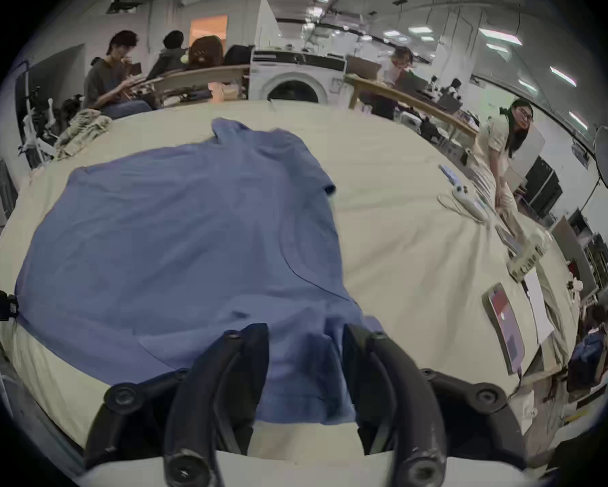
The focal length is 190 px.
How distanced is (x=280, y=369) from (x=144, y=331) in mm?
134

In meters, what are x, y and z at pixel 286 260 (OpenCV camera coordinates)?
(-0.018, 0.018, 0.204)

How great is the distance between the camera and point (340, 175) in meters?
0.329

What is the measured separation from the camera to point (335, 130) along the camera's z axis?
48.1 centimetres

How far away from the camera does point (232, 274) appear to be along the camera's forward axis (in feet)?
0.610

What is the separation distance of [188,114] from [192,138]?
285mm

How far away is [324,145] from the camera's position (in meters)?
0.399

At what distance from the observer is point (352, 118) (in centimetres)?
61.2

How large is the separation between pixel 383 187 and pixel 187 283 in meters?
0.343

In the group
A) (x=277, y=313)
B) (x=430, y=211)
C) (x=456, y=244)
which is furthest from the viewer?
(x=430, y=211)

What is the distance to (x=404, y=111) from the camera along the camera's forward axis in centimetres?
203.2

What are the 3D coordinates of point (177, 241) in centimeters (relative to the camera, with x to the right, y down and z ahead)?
(-14.9, -0.2, 19.7)

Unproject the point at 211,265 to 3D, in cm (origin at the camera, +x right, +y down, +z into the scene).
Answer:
(-9.7, 2.4, 18.8)

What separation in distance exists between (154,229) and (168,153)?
0.723 ft

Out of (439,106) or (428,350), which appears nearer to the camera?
(428,350)

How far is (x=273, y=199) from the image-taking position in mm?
260

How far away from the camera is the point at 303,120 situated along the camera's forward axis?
0.500m

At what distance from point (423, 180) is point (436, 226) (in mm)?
166

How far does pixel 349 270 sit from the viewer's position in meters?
0.212

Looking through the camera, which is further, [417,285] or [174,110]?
[174,110]

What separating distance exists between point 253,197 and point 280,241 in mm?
85

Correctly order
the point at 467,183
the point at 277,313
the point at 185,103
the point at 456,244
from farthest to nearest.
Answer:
the point at 185,103, the point at 467,183, the point at 456,244, the point at 277,313

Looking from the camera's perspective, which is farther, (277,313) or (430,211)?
(430,211)
